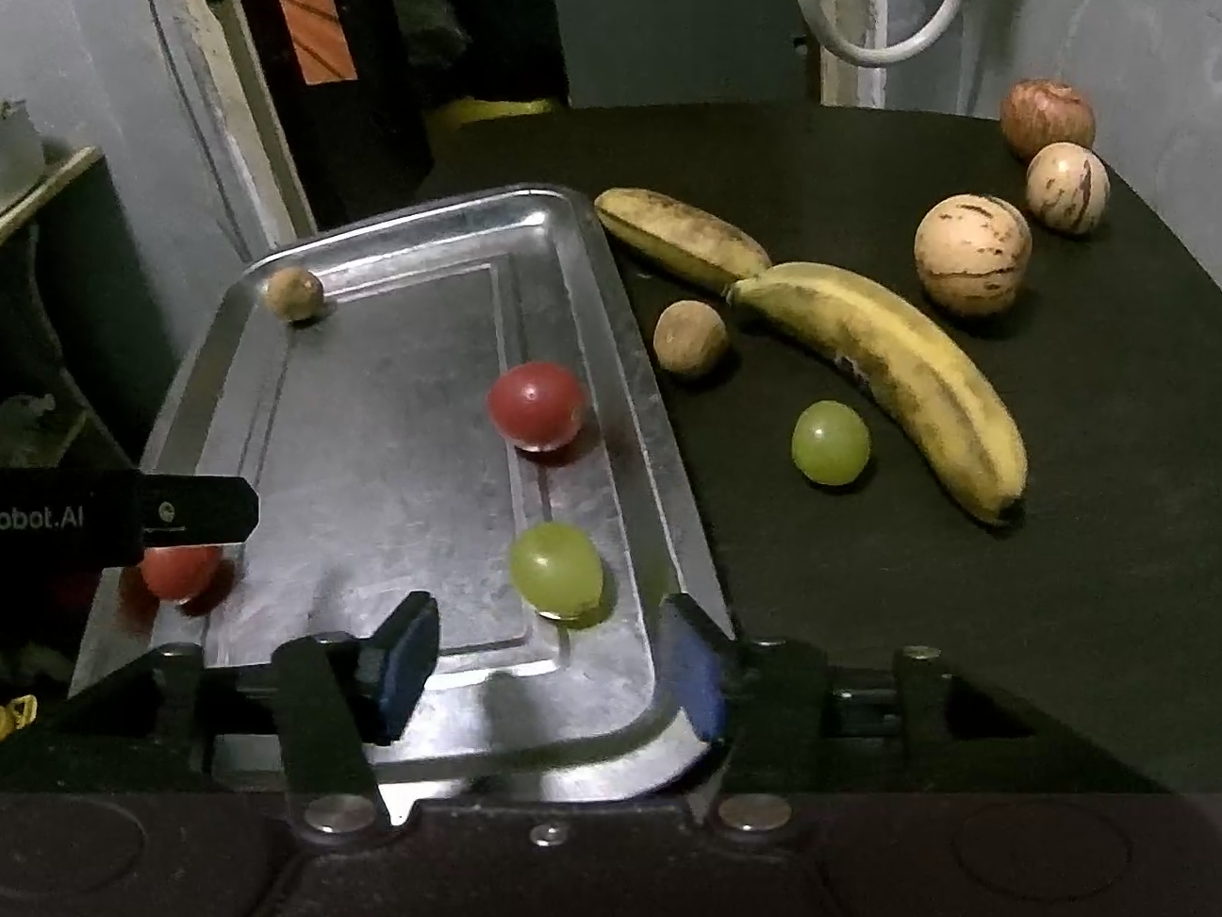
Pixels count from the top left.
> In the image, which direction should the apple seen at (1047, 118) be nudged to increase its distance from the green grape seen at (556, 570), right or left?
(A) left (B) right
B
> If a person has spotted the apple seen at (1047, 118), is looking rightward in the picture the right advice for finding the brown fruit seen at (293, 291)?
(A) no (B) yes
A
> If we keep only the pixel columns to the right of the brown fruit seen at (293, 291)'s center, is the green grape seen at (556, 570)'s center kept?
(A) yes (B) no
A
> If the photo were rotated 90 degrees clockwise, which would be further left: the apple seen at (1047, 118) or the brown fruit seen at (293, 291)?
(A) the brown fruit (B) the apple
A
